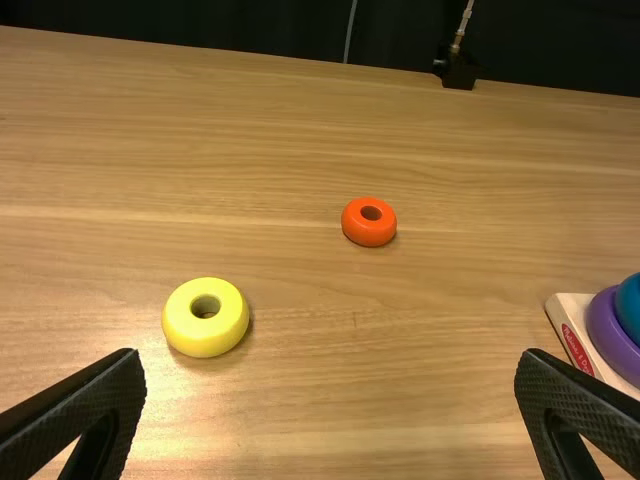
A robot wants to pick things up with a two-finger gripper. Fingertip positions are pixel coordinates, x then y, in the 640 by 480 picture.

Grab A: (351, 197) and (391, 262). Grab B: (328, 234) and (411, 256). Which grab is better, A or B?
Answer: A

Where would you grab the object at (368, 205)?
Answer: [[327, 217], [406, 239]]

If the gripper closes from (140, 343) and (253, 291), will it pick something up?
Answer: Yes

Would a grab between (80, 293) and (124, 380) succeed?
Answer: No

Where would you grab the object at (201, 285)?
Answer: [[144, 336], [265, 314]]

